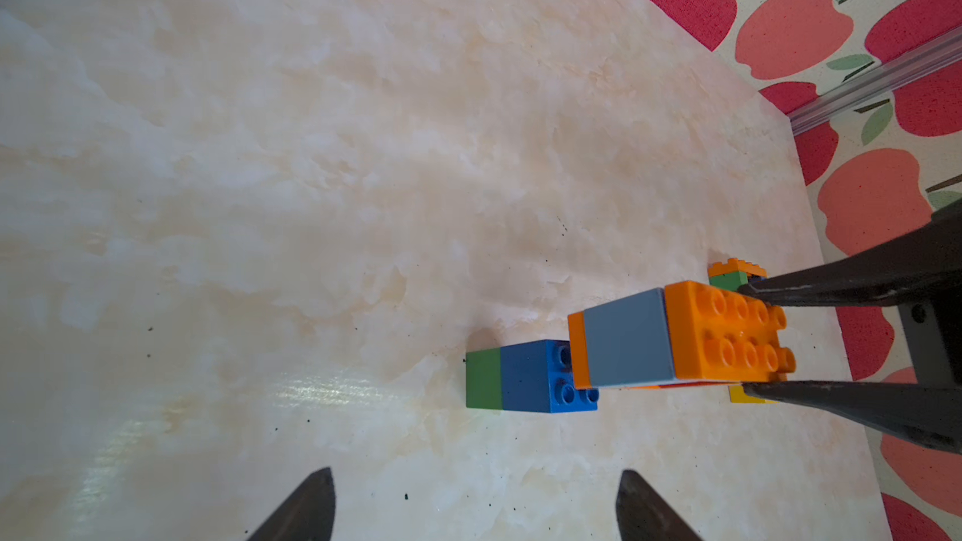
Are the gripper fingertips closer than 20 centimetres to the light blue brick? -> yes
